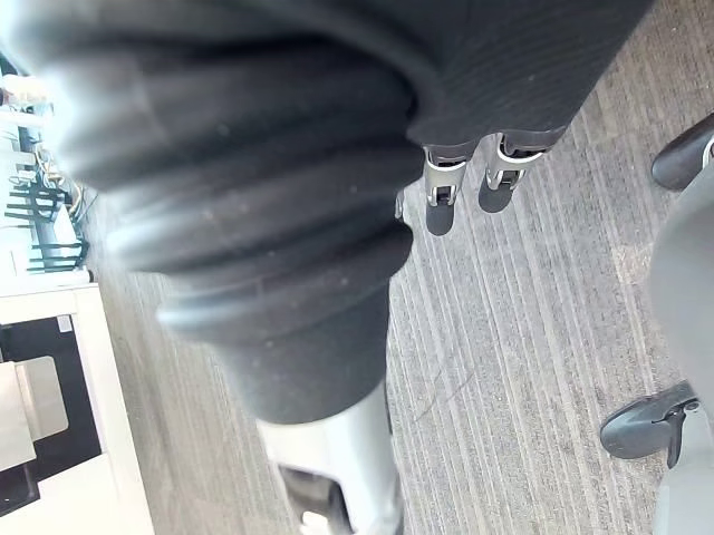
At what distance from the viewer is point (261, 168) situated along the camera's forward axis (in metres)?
0.06

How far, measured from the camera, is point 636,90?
1.491ft

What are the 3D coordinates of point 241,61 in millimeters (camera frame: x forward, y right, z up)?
(67, -21, 43)

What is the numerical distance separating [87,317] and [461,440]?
5.212ft

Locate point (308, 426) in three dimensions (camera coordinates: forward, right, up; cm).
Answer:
(8.7, -1.0, -3.7)

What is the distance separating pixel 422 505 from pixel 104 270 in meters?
1.44

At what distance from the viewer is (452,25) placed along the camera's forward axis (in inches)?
3.27

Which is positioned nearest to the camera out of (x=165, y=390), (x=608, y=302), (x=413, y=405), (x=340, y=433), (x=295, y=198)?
(x=295, y=198)

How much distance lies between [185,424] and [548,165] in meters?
1.35

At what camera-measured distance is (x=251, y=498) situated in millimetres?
1094

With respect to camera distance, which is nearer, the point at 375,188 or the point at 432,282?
the point at 375,188

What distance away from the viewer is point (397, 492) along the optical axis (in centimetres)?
10.3

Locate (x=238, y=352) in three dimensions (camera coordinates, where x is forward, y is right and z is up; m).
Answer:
(0.076, -0.025, -0.016)

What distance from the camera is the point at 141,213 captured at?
0.206 feet

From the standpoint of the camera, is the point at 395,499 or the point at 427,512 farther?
the point at 427,512

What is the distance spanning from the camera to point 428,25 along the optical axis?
2.87 inches

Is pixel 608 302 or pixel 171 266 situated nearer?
pixel 171 266

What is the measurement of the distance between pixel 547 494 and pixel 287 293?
754mm

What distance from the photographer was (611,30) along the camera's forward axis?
0.267ft

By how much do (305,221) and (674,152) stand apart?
1.945ft

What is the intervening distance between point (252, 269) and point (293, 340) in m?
0.02

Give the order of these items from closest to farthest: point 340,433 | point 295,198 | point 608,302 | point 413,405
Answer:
point 295,198, point 340,433, point 608,302, point 413,405

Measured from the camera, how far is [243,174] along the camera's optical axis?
0.06 meters
